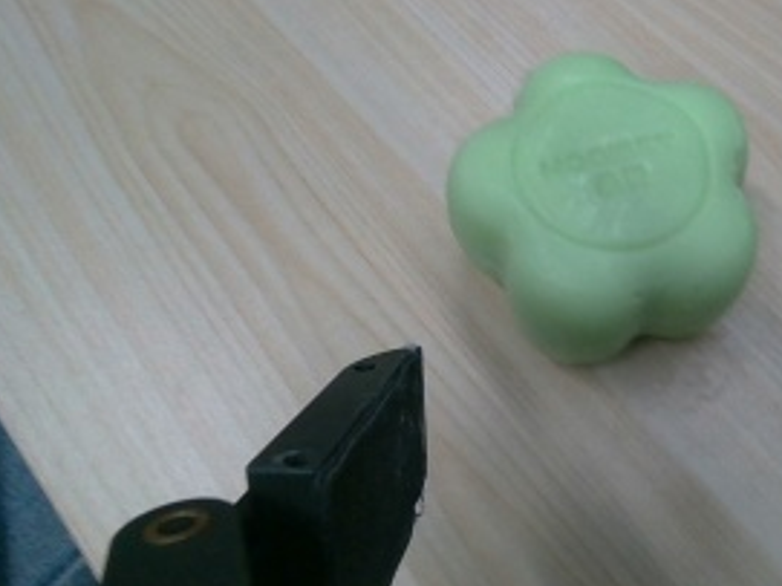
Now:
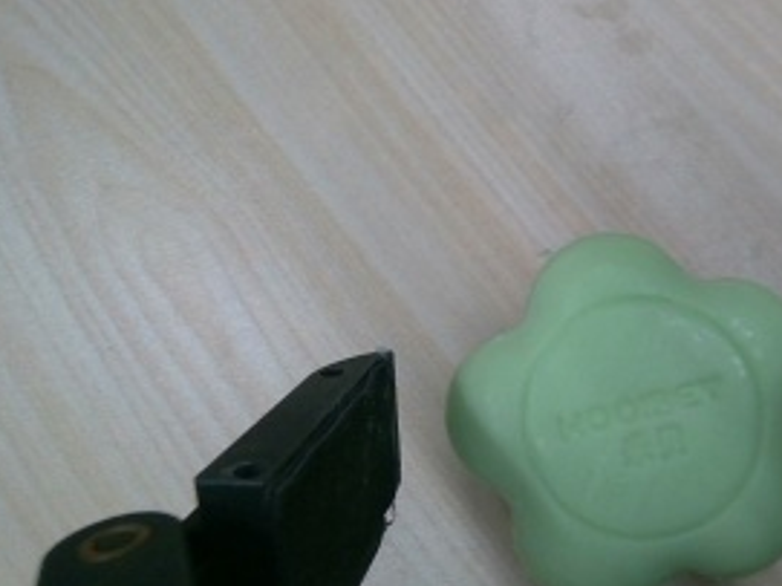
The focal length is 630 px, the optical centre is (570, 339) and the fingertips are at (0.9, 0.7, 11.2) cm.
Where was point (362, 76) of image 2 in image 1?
[373, 5]
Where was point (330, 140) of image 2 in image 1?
[346, 49]
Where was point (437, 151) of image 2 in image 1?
[435, 57]
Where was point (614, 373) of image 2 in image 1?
[586, 132]
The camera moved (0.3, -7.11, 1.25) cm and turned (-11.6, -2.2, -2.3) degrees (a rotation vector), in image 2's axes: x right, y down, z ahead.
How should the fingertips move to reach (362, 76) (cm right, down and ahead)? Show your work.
In image 1: (373, 5)
Lens distortion: small
With the camera's turn undone = (373, 5) rotated by (11.6, 2.2, 2.3) degrees = (391, -184)
Parallax in y = -184 − 76 = -260 px
Pixels from centre = -184 − 339 = -523 px
Depth = (focal length × move down − pixels from centre × move ahead) ÷ parallax = (630 × (-7.11) − (-523) × 1.25) ÷ (-260) = (-4479.3 − (-653.75)) ÷ (-260) = -3825.55 ÷ (-260) = 14.7 cm
Right of the camera = (x − centre x) × depth ÷ focal length = (362 − 570) × 14.7 ÷ 630 = -4.9 cm
Down from the camera = (y − centre y) × depth ÷ focal length = (76 − 339) × 14.7 ÷ 630 = -6.1 cm
From the fingertips = (right, down, depth) − fingertips = (-4.9, -6.1, 14.7) − (0.9, 0.7, 11.2) = (-5.8, -6.8, 3.5) cm
If I closed now, would that point be between the fingertips? no
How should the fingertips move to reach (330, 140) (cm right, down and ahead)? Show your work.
In image 1: (346, 49)
Lens distortion: small
With the camera's turn undone = (346, 49) rotated by (11.6, 2.2, 2.3) degrees = (362, -128)
Parallax in y = -128 − 140 = -268 px
Pixels from centre = -128 − 339 = -467 px
Depth = (focal length × move down − pixels from centre × move ahead) ÷ parallax = (630 × (-7.11) − (-467) × 1.25) ÷ (-268) = (-4479.3 − (-583.75)) ÷ (-268) = -3895.55 ÷ (-268) = 14.5 cm
Right of the camera = (x − centre x) × depth ÷ focal length = (330 − 570) × 14.5 ÷ 630 = -5.5 cm
Down from the camera = (y − centre y) × depth ÷ focal length = (140 − 339) × 14.5 ÷ 630 = -4.6 cm
From the fingertips = (right, down, depth) − fingertips = (-5.5, -4.6, 14.5) − (0.9, 0.7, 11.2) = (-6.4, -5.3, 3.3) cm
If I closed now, would that point be between the fingertips? no
